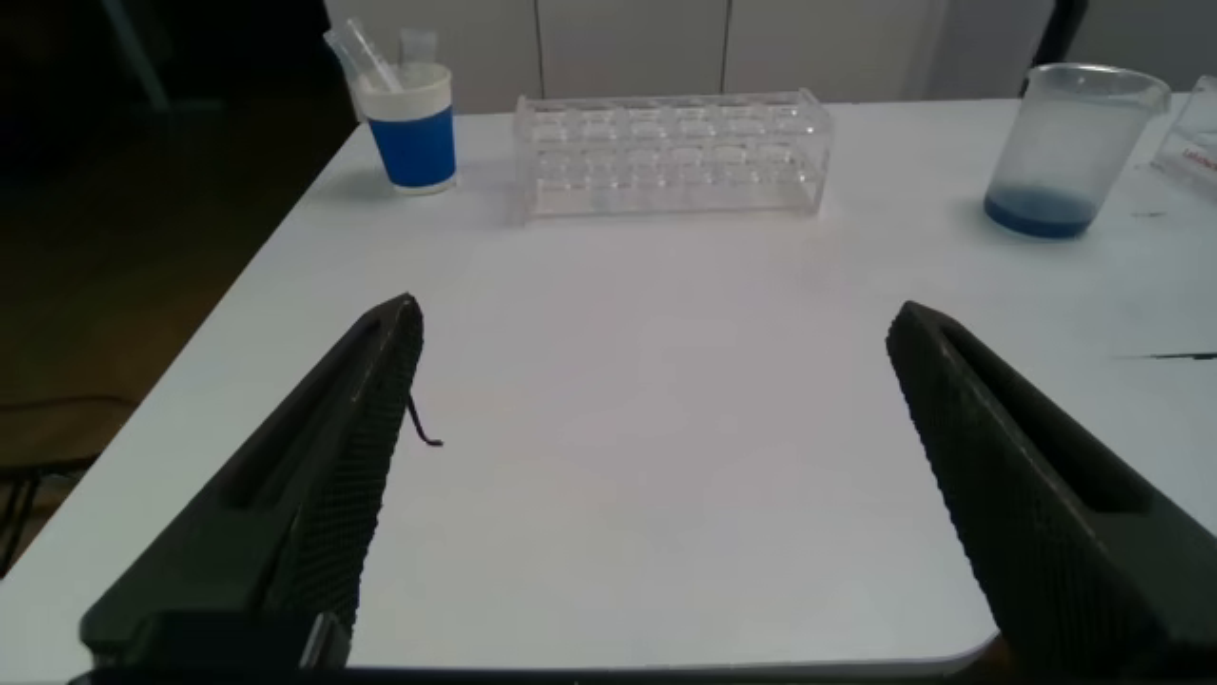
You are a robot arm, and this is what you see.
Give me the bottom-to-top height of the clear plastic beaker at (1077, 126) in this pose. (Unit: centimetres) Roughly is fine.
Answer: approximately 10cm
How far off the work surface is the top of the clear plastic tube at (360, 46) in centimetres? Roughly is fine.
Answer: approximately 13cm
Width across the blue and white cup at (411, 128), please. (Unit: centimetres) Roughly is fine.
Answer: approximately 6cm
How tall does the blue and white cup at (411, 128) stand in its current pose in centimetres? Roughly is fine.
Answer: approximately 9cm
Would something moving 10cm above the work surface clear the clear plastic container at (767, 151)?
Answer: yes
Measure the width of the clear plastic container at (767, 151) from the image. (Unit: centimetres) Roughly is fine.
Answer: approximately 10cm
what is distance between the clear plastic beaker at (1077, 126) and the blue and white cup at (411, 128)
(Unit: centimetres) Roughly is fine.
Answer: approximately 47cm
